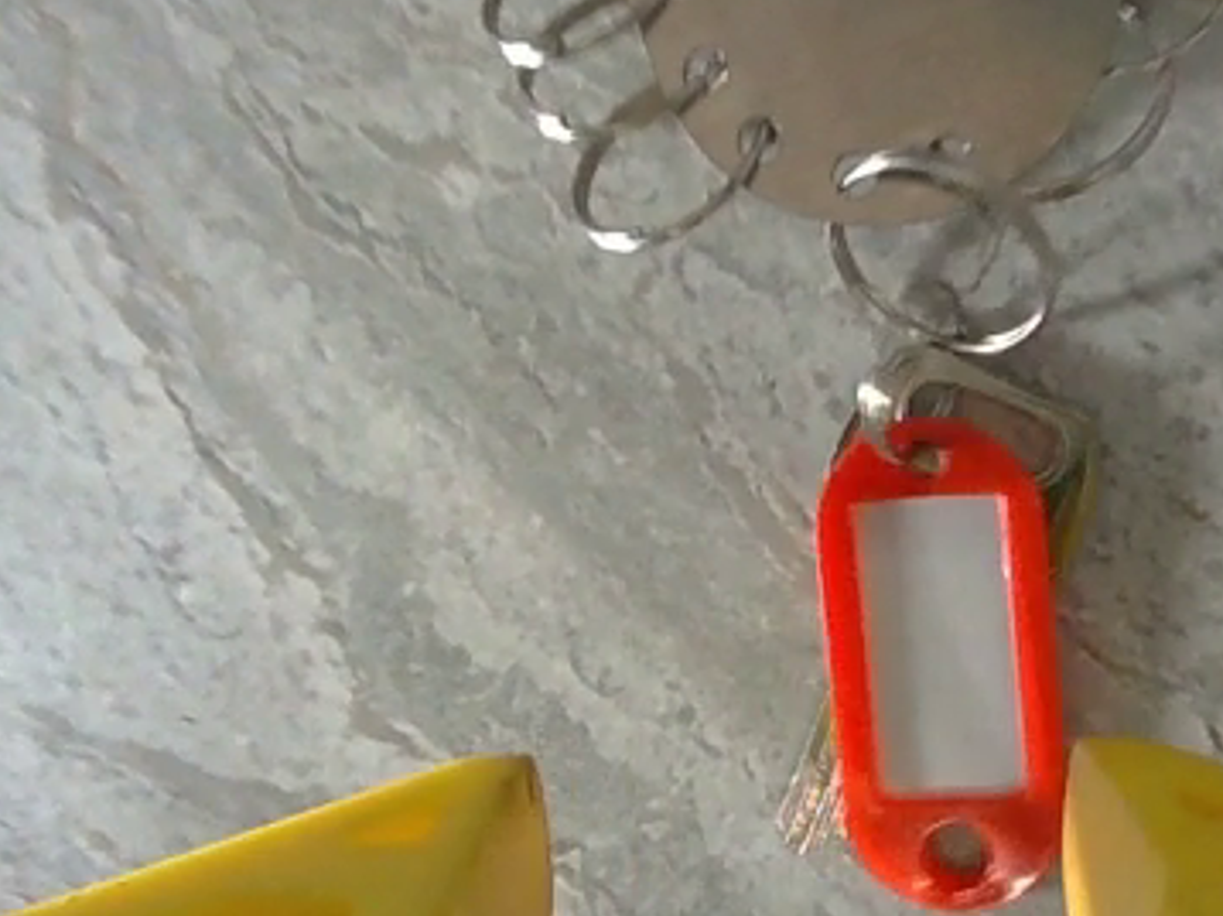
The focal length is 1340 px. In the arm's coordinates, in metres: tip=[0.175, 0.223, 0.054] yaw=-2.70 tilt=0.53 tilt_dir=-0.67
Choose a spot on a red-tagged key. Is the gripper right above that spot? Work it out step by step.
Red-tagged key: at (944, 685)
Going straight down, the gripper lands at: (903, 680)
Offset right in the picture ≈ 0.003 m
Offset up in the picture ≈ 0.000 m
Picture right, in the arm's axes = (cos(yaw), sin(yaw)) = (cos(-2.70), sin(-2.70)) = (-0.904, -0.427)
Picture up, in the arm's axes = (-sin(yaw), cos(yaw)) = (0.427, -0.904)
Move = offset right × picture right + offset up × picture up = 0.003 × (-0.904, -0.427) + 0.000 × (0.427, -0.904) = (-0.003, -0.001) m
Target = tip + move = (0.175, 0.223) + (-0.003, -0.001) = (0.172, 0.222) m
Distance to move = √((-0.003)² + (-0.001)²) = 0.003 m
Lined up (within 0.02 m)? 0.003 < 0.02, so yes
